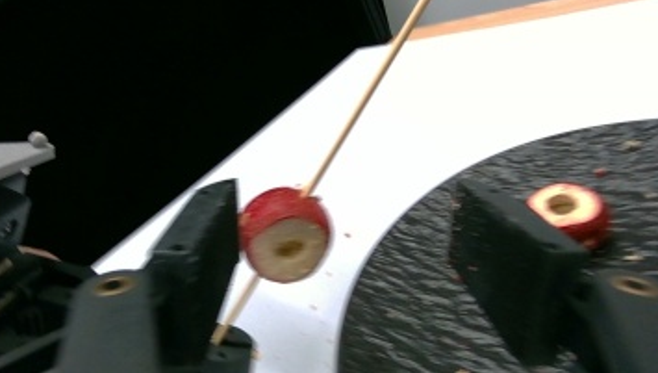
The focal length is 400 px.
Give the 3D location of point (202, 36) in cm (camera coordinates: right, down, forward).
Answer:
(-39.3, -46.8, 122.7)

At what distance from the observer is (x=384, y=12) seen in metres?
1.567

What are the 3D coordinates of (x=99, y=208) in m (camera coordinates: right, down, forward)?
(-0.649, 0.063, 1.101)

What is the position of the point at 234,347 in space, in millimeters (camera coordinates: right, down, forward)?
(-37, 64, 157)

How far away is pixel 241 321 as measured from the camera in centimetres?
24.8

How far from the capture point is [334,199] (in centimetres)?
30.9

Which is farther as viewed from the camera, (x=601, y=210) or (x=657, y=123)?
(x=657, y=123)

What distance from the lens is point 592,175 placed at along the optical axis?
194mm

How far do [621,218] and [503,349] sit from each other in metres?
0.078

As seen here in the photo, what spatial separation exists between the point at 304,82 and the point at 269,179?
1.167 metres

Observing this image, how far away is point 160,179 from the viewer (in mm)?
1201

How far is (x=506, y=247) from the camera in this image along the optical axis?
80mm

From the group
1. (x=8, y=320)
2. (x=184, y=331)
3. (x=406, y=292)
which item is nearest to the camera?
(x=184, y=331)

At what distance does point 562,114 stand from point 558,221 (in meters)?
0.127

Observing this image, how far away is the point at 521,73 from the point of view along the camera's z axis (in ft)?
1.070

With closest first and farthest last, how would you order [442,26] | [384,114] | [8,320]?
1. [8,320]
2. [384,114]
3. [442,26]

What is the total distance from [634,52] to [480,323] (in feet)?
0.764

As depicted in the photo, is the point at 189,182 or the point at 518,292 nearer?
the point at 518,292

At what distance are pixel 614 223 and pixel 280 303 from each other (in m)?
0.174

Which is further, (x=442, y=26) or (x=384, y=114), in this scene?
(x=442, y=26)

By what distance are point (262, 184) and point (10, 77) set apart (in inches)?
37.16

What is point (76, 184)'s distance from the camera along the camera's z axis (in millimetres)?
1063

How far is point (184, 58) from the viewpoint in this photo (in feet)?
3.947
